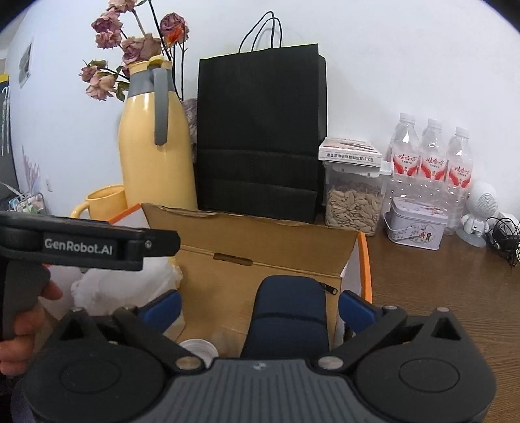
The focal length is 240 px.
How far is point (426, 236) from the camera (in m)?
0.35
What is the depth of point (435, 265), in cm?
31.5
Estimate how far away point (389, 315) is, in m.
0.08
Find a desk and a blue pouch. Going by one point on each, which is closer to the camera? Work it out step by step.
Desk: at (439, 280), depth ≈ 28.2 cm
Blue pouch: at (288, 320), depth ≈ 20.1 cm
Depths: 20.1 < 28.2
Answer: blue pouch
